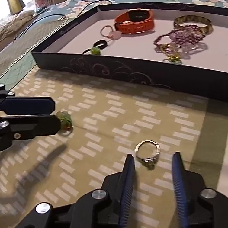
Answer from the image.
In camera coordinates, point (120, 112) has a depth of seventeen centimetres.
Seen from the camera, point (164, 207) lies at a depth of eleven centimetres.
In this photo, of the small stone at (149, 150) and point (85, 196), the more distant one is the small stone at (149, 150).
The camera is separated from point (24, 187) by fifteen centimetres.
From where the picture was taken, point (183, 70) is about fifteen centimetres away.
